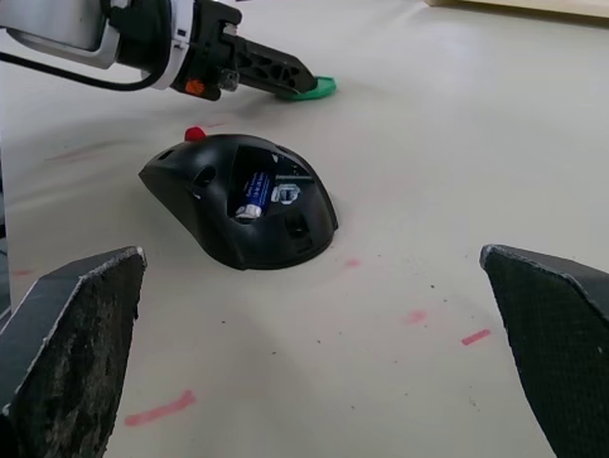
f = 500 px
### The surface at x=352, y=381 is how far from the camera, in centimetres? Tell me briefly.
I'd estimate 14.2 centimeters.

### The surface at x=51, y=158 is how far from the camera, in centimetres? Tell me briefly.
I'd estimate 28.8 centimeters.

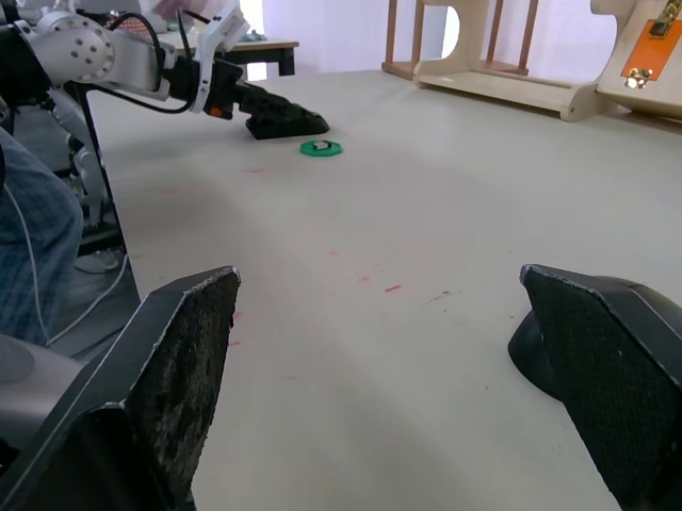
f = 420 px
### The surface at x=259, y=275 is how far from the camera, in centimetres? Tell me briefly.
I'd estimate 25.9 centimeters.

### The surface at x=302, y=276 is how far from the camera, in centimetres? Tell me briefly.
I'd estimate 25.7 centimeters.

